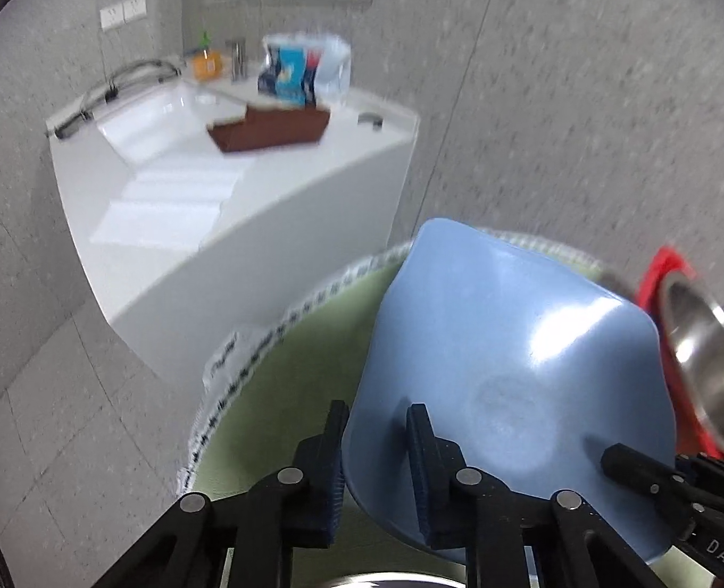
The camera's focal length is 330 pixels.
**Question:** Answer this for the image: pixel <338, 381> closer to the camera than pixel <533, 183>?
**Answer:** yes

**Question:** Is pixel <507, 210> more remote from the camera than pixel <618, 132>?
**Answer:** yes

**Question:** Next: pixel <560, 509> or pixel <590, 220>, which is closer to the camera?
**Answer:** Pixel <560, 509> is the nearer one.

**Question:** What's the distance between pixel <560, 509> and pixel <507, 210>, in cm? No need to be exact.
**Answer:** I'd say 50 cm.

**Question:** Depth estimate for pixel <453, 107>, please. Report lengths in cm. No need to be exact.
**Answer:** I'd say 43 cm.

**Question:** Compute the norm of the vector from pixel <453, 107> to pixel <338, 381>. Report lengths in cm. No need to be exact.
**Answer:** The distance is about 44 cm.

